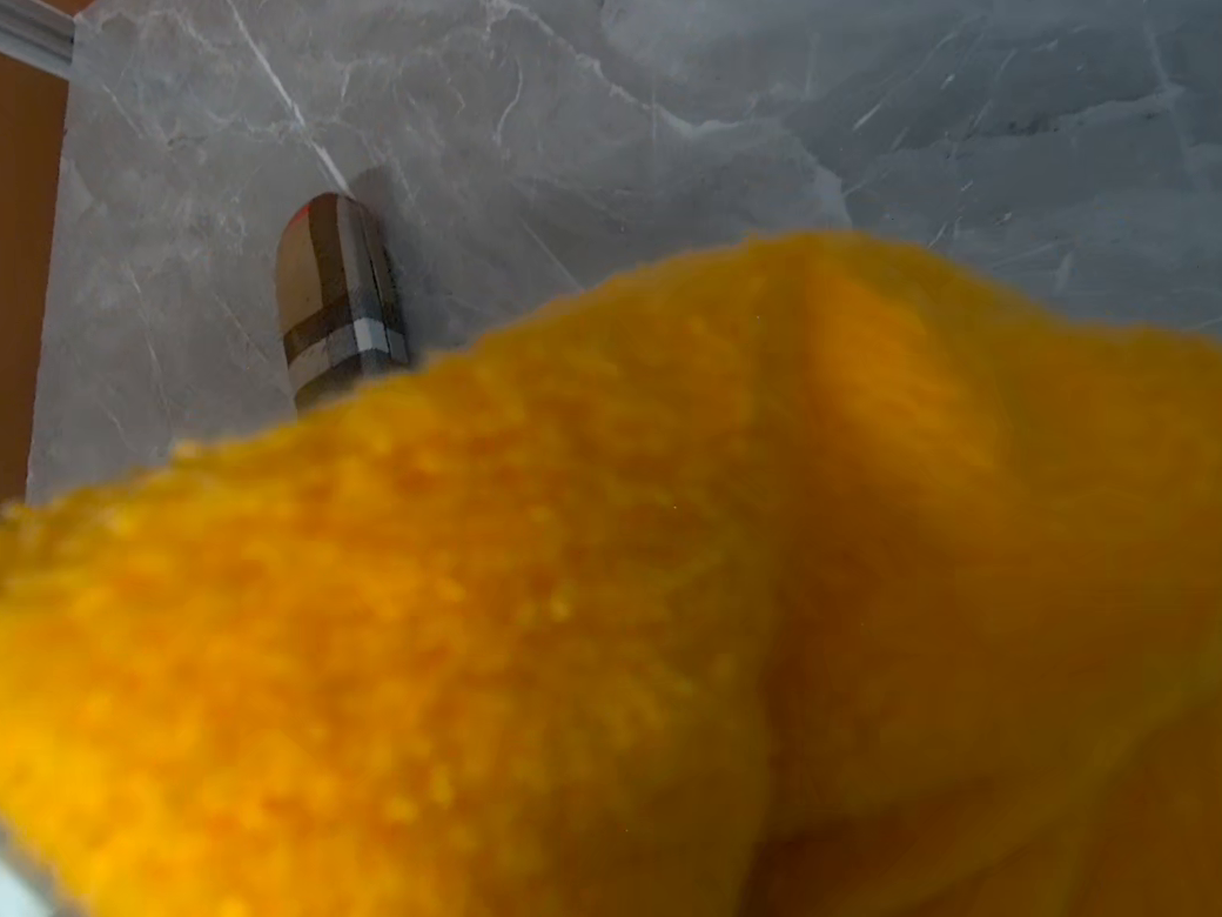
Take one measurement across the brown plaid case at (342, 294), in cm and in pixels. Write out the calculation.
True size ~ 6.5 cm
Edge pixels: (277, 309), (396, 283)
Size in pixels = sqrt((396 - 277)**2 + (309 - 283)**2) = 122 px
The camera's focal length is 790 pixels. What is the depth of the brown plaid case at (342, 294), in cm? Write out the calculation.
Distance = focal length * true size / size in pixels = 790 * 6.5 / 122 = 42.1 cm
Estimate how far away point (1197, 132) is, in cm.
22.5
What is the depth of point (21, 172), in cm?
75.7
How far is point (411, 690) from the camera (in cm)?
5.1
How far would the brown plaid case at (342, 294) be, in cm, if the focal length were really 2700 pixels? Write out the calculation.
Distance = focal length * true size / size in pixels = 2700 * 6.5 / 122 = 143.9 cm
